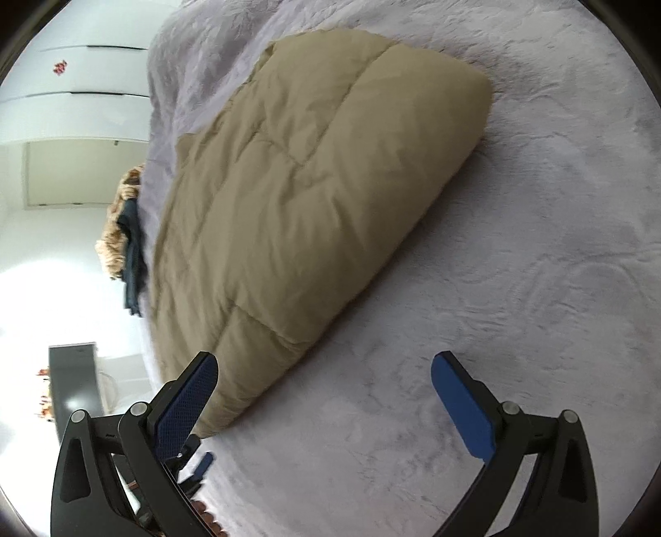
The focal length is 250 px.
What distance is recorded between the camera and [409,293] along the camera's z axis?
136 mm

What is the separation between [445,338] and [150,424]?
0.14m

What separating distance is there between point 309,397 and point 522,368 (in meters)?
0.16

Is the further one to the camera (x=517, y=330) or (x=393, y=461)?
(x=393, y=461)

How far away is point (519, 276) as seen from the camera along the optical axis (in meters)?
0.09

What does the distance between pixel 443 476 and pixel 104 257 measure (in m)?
1.31

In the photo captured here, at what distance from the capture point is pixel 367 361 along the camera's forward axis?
156 mm

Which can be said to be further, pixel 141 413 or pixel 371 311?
pixel 371 311

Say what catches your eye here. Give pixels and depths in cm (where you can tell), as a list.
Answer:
- dark screen (74,384)
- bed cover (516,289): 9.4 cm

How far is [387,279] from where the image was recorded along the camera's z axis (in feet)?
0.47

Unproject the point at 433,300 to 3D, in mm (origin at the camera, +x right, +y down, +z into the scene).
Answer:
(58, 9, 126)

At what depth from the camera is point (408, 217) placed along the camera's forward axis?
0.368ft

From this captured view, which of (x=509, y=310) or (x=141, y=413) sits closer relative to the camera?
(x=141, y=413)

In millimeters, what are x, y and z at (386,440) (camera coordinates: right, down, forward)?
(41, 103, 142)

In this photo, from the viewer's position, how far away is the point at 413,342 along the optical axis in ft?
0.44

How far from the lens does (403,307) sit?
0.14m

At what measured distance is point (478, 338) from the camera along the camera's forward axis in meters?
0.11
